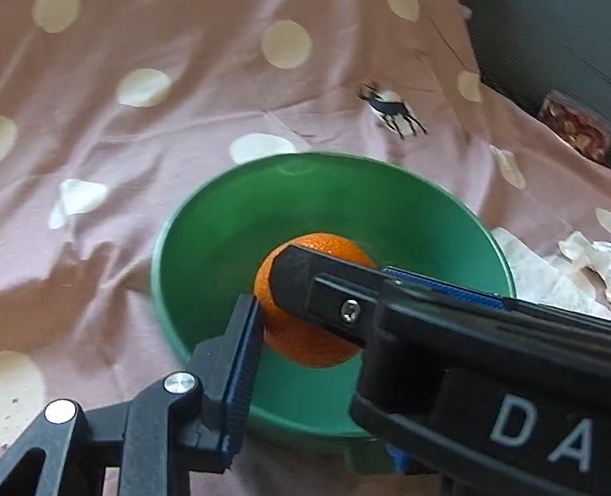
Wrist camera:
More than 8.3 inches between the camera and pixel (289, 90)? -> Yes
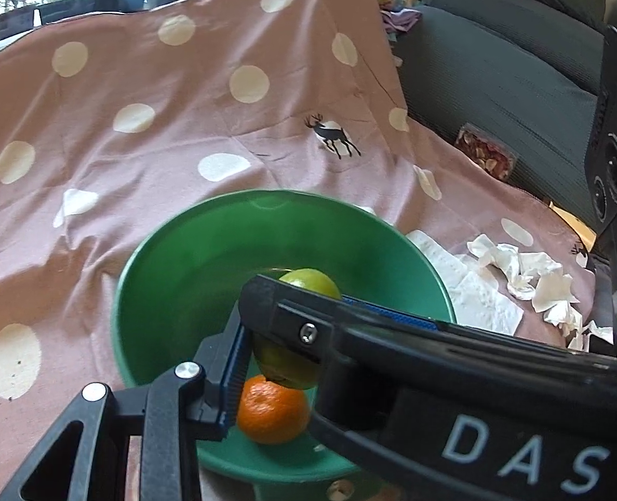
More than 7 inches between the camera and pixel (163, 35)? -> Yes
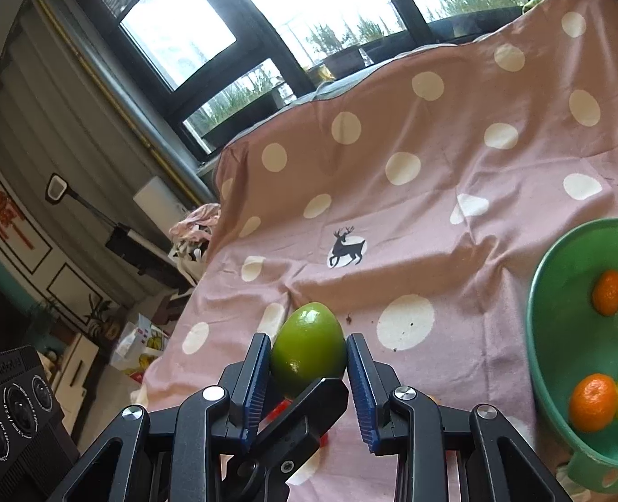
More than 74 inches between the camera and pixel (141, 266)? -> No
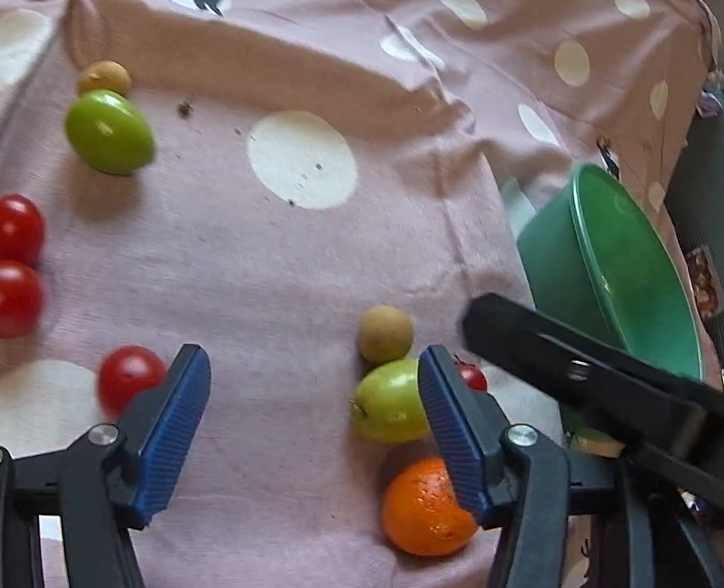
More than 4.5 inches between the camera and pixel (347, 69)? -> Yes
